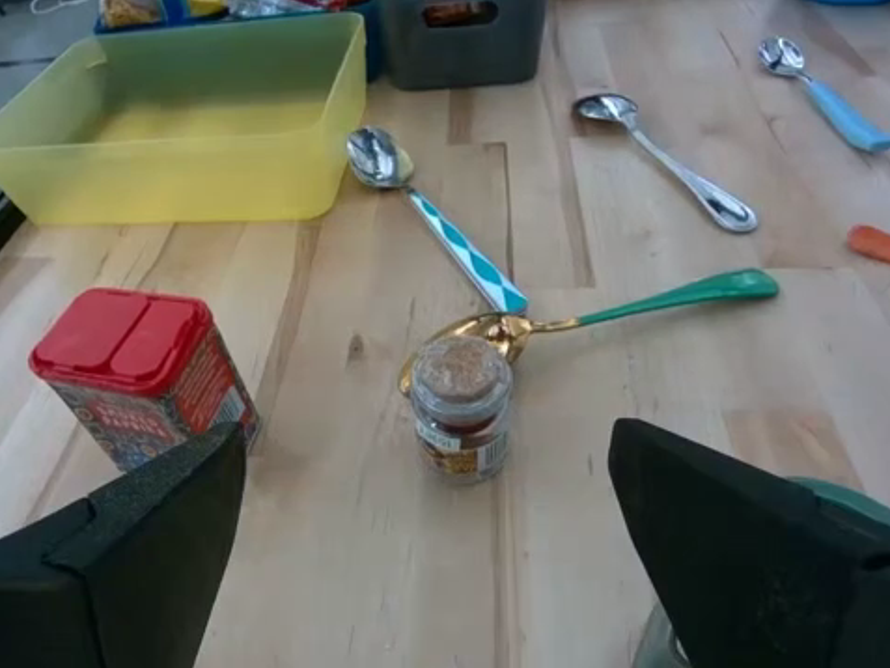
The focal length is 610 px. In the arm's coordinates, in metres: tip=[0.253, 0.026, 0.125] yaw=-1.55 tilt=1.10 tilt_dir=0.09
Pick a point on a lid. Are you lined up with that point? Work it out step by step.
Lid: pixel (122, 336)
Going straight down, the gripper lands at: (461, 664)
Offset right in the picture: about -0.118 m
Offset up in the picture: about 0.097 m
Picture right, in the arm's axes = (cos(yaw), sin(yaw)) = (cos(-1.55), sin(-1.55)) = (0.021, -1.000)
Picture up, in the arm's axes = (-sin(yaw), cos(yaw)) = (1.000, 0.021)
Move = offset right * picture right + offset up * picture up = -0.118 * (0.021, -1.000) + 0.097 * (1.000, 0.021) = (0.095, 0.120) m
Target = tip + move = (0.253, 0.026) + (0.095, 0.120) = (0.348, 0.146) m
Length of the move = sqrt(0.095^2 + 0.120^2) = 0.153 m
Lined up (within 0.02 m)? 0.153 >= 0.02, so no
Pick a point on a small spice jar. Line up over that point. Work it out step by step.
Small spice jar: pixel (463, 381)
Going straight down, the gripper lands at: (461, 664)
Offset right in the picture: about 0.011 m
Offset up in the picture: about 0.083 m
Picture right, in the arm's axes = (cos(yaw), sin(yaw)) = (cos(-1.55), sin(-1.55)) = (0.021, -1.000)
Picture up, in the arm's axes = (-sin(yaw), cos(yaw)) = (1.000, 0.021)
Move = offset right * picture right + offset up * picture up = 0.011 * (0.021, -1.000) + 0.083 * (1.000, 0.021) = (0.083, -0.009) m
Target = tip + move = (0.253, 0.026) + (0.083, -0.009) = (0.336, 0.017) m
Length of the move = sqrt(0.083^2 + (-0.009)^2) = 0.083 m
Lined up to begin with (within 0.02 m)? 0.083 >= 0.02, so no
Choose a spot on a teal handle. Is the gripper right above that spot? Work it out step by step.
Teal handle: pixel (864, 137)
Going straight down, the gripper lands at: (461, 664)
Offset right in the picture: about 0.275 m
Offset up in the picture: about 0.282 m
Picture right, in the arm's axes = (cos(yaw), sin(yaw)) = (cos(-1.55), sin(-1.55)) = (0.021, -1.000)
Picture up, in the arm's axes = (-sin(yaw), cos(yaw)) = (1.000, 0.021)
Move = offset right * picture right + offset up * picture up = 0.275 * (0.021, -1.000) + 0.282 * (1.000, 0.021) = (0.288, -0.269) m
Target = tip + move = (0.253, 0.026) + (0.288, -0.269) = (0.541, -0.243) m
Length of the move = sqrt(0.288^2 + (-0.269)^2) = 0.394 m
Lined up (within 0.02 m)? 0.394 >= 0.02, so no
